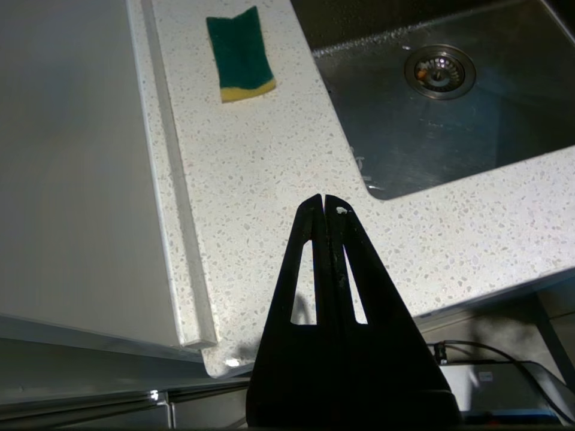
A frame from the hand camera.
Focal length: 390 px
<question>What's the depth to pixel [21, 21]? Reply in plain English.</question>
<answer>The distance between the lens and pixel [21, 21] is 0.191 m.</answer>
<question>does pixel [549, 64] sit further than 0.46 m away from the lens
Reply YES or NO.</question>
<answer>YES</answer>
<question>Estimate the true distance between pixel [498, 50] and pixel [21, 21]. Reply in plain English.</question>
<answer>The direct distance between pixel [498, 50] and pixel [21, 21] works out to 0.724 m.</answer>
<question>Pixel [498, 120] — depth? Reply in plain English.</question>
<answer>In camera coordinates, pixel [498, 120] has a depth of 0.626 m.</answer>
